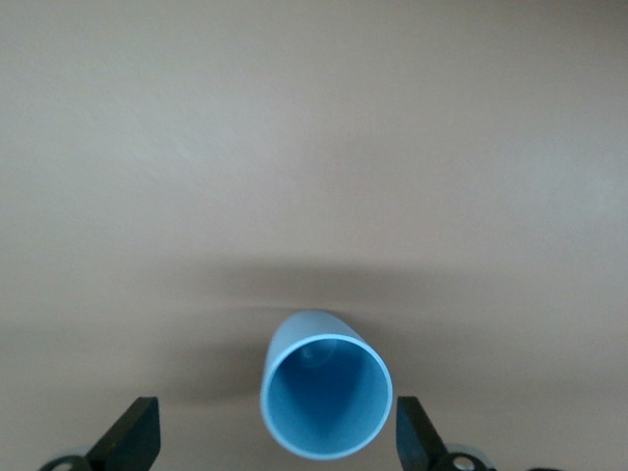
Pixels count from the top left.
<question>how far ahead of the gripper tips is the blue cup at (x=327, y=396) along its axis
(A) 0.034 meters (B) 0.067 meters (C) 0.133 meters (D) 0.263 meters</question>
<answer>(C) 0.133 meters</answer>
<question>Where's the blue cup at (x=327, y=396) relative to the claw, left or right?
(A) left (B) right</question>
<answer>(B) right</answer>
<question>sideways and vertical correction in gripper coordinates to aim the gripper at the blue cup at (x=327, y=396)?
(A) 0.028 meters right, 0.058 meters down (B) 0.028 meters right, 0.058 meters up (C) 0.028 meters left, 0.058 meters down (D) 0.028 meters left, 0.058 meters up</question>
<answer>(A) 0.028 meters right, 0.058 meters down</answer>
